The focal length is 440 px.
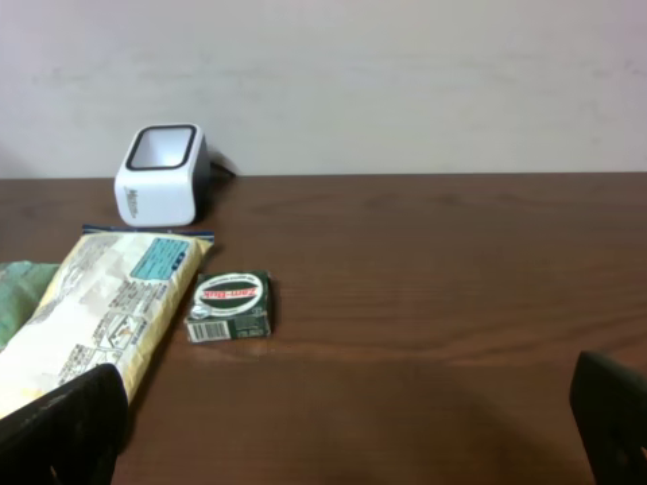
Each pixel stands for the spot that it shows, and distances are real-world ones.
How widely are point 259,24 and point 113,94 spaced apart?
0.727 ft

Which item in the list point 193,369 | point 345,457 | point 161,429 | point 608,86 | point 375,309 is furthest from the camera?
point 608,86

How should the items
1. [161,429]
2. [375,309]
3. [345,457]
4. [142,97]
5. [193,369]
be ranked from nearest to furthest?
[345,457], [161,429], [193,369], [375,309], [142,97]

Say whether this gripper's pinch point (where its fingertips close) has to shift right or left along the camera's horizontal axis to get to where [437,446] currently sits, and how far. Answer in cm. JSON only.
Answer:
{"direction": "right", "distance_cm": 6.5}

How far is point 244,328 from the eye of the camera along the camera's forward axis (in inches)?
13.41

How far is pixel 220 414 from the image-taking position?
288 millimetres

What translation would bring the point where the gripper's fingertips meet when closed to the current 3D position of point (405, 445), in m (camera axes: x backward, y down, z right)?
(-0.165, 0.087, 0.046)

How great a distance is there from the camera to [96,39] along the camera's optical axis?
550 mm

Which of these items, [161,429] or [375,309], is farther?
[375,309]

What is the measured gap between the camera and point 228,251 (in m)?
0.460

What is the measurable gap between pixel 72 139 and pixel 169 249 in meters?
0.342

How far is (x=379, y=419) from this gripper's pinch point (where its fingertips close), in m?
0.200

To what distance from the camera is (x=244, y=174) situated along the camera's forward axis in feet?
2.069

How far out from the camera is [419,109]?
55.6 cm

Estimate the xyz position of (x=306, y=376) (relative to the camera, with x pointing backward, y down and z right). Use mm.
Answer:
(-311, 95, -12)

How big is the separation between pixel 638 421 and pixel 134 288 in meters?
0.352

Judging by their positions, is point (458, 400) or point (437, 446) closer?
point (437, 446)

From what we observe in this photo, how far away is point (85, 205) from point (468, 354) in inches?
19.88

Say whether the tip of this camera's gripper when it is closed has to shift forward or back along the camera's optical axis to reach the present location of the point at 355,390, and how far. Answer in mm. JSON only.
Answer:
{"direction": "forward", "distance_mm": 203}

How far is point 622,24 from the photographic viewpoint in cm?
47.9

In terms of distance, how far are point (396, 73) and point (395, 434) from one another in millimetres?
424

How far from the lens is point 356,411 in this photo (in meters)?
0.283

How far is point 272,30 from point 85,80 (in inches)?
10.27

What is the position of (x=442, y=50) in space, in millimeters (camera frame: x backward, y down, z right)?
(-513, -229, 142)

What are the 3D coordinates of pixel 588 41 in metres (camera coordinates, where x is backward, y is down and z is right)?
(-0.491, -0.234, 0.308)

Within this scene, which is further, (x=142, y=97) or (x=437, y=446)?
(x=142, y=97)

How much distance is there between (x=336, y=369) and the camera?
31.4cm
